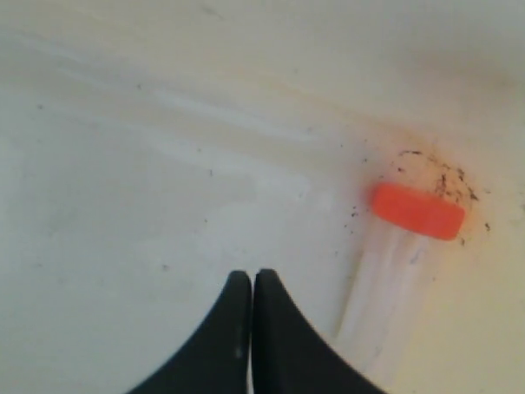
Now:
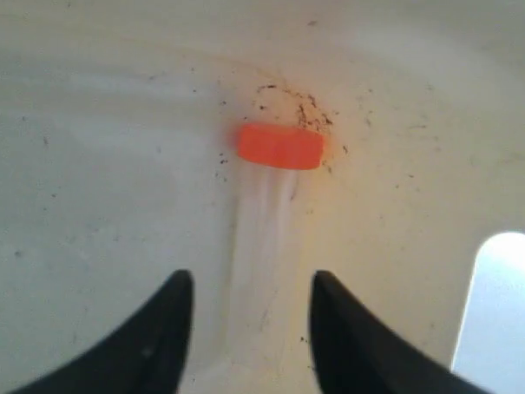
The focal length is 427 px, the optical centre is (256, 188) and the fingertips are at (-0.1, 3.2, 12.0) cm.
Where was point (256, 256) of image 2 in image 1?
[368, 311]
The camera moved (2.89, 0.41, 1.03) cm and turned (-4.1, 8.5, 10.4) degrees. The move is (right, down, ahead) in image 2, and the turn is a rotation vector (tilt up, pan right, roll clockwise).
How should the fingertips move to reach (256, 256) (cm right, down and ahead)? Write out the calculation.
In image 1: (368, 311)
Lens distortion: small
With the camera's turn undone = (368, 311) rotated by (4.1, -8.5, -10.4) degrees = (318, 260)
Shift in x = 318 - 256 = 62 px
Pixels from centre = 318 - 256 = 62 px
Depth = (focal length × move right - pixels from centre × move ahead) / shift = (427 × 2.89 - 62 × 1.03) / 62 = (1234.03 - 63.86) / 62 = 1170.17 / 62 = 18.9 cm
Right of the camera = (x - centre x) × depth / focal length = (256 - 256) × 18.9 / 427 = 0.0 cm
Down from the camera = (y - centre y) × depth / focal length = (256 - 188) × 18.9 / 427 = 3.0 cm
From the fingertips = (right, down, depth) - fingertips = (0.0, 3.0, 18.9) - (-0.1, 3.2, 12.0) = (0.1, -0.2, 6.9) cm
If I closed now, would that point be between the fingertips? no
